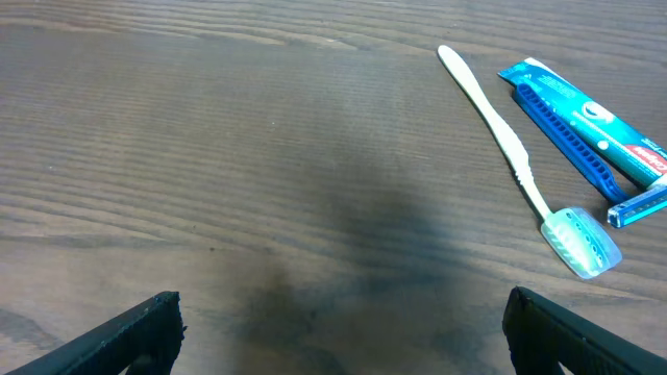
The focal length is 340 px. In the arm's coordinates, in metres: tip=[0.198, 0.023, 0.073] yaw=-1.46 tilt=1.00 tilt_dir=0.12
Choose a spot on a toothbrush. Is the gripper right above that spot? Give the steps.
Toothbrush: at (579, 241)
Where the gripper would land: (334, 343)
Gap right in the image ≈ 0.130 m
Gap up in the image ≈ 0.049 m
Image right, in the arm's axes = (cos(yaw), sin(yaw)) = (cos(-1.46), sin(-1.46)) = (0.111, -0.994)
Image up, in the arm's axes = (-sin(yaw), cos(yaw)) = (0.994, 0.111)
Move = gap right * image right + gap up * image up = 0.130 * (0.111, -0.994) + 0.049 * (0.994, 0.111) = (0.063, -0.124) m
New position = tip + move = (0.198, 0.023) + (0.063, -0.124) = (0.261, -0.101) m
Distance to move = sqrt(0.063^2 + (-0.124)^2) = 0.139 m
Lined up (within 0.02 m)? 0.139 >= 0.02, so no
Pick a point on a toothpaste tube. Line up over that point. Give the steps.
Toothpaste tube: at (631, 151)
Where the gripper would land: (334, 343)
Gap right in the image ≈ 0.178 m
Gap up in the image ≈ 0.104 m
Image right, in the arm's axes = (cos(yaw), sin(yaw)) = (cos(-1.46), sin(-1.46)) = (0.111, -0.994)
Image up, in the arm's axes = (-sin(yaw), cos(yaw)) = (0.994, 0.111)
Move = gap right * image right + gap up * image up = 0.178 * (0.111, -0.994) + 0.104 * (0.994, 0.111) = (0.123, -0.165) m
New position = tip + move = (0.198, 0.023) + (0.123, -0.165) = (0.321, -0.142) m
Distance to move = sqrt(0.123^2 + (-0.165)^2) = 0.206 m
Lined up to begin with (within 0.02 m)? 0.206 >= 0.02, so no
